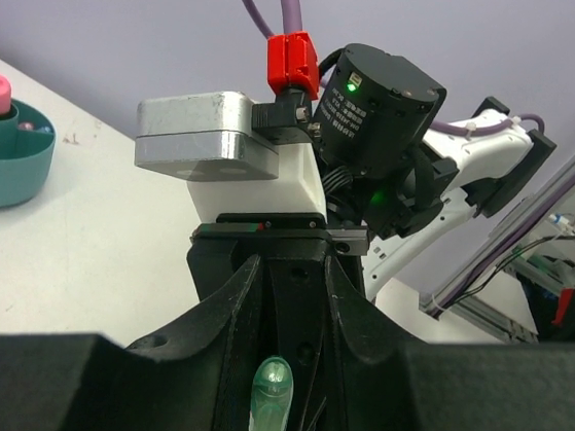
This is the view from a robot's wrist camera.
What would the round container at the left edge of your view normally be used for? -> Holding small items
The point at (193, 429) further away than the point at (435, 85)? -> nope
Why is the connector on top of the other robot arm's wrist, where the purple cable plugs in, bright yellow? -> That connector is red, not yellow.
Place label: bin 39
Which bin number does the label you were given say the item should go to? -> The label says it should go to bin 39.
How far does the organizer at (10, 159) lie from the point of view of this shot? Round it. Tell me briefly. -> Roughly 49 cm.
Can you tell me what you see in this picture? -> A translucent green object is between dark gripper fingers over a white surface, with another robot arm behind them and a teal container on the left.
